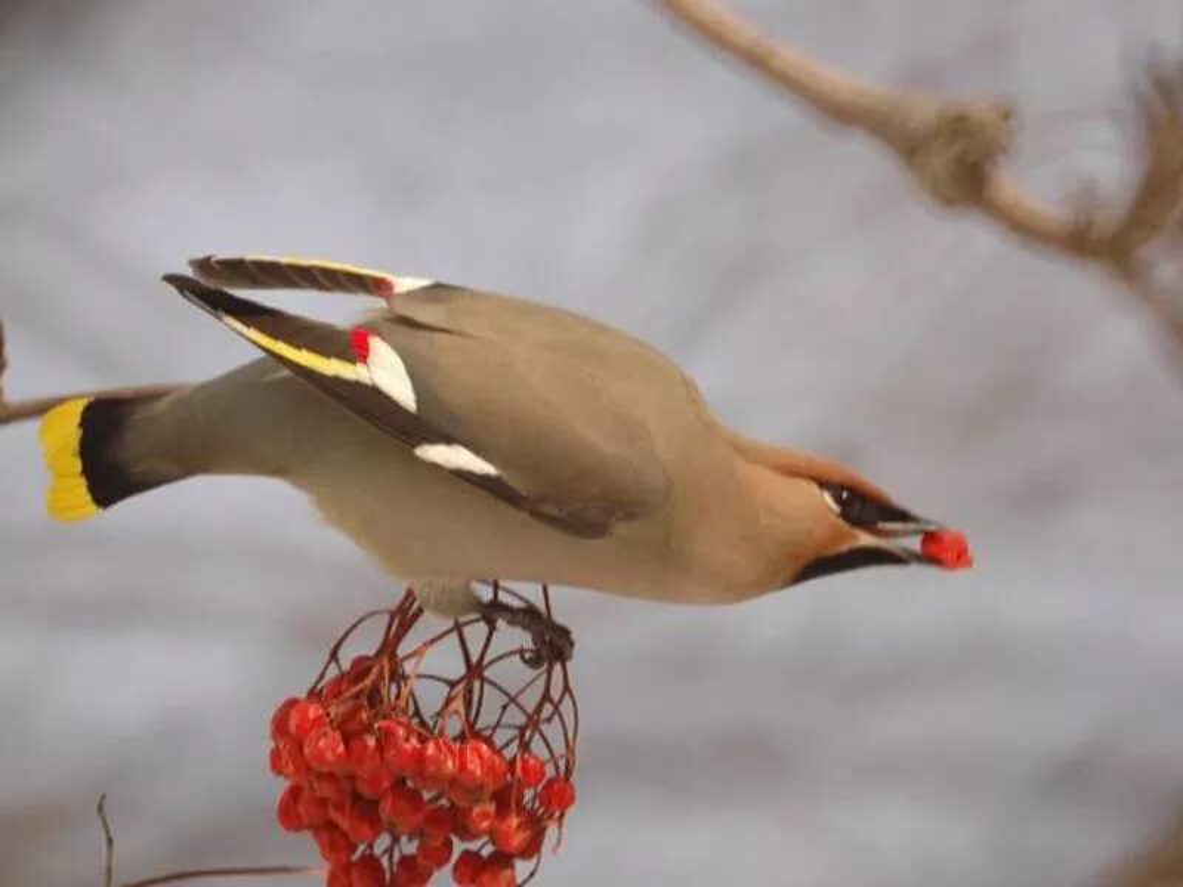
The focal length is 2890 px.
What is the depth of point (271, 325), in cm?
58.4
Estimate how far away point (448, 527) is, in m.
0.603
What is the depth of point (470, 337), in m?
0.604
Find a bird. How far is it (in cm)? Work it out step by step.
Pixel: (484, 448)
Opposite edges: (62, 404), (964, 544)
Span in the image = √((964 - 62)² + (544 - 404)²) = 913 px
Physical span ≈ 19.0 cm
Depth = focal length × physical span / span in the image = 2890 × 19.0 / 913 = 60.1 cm
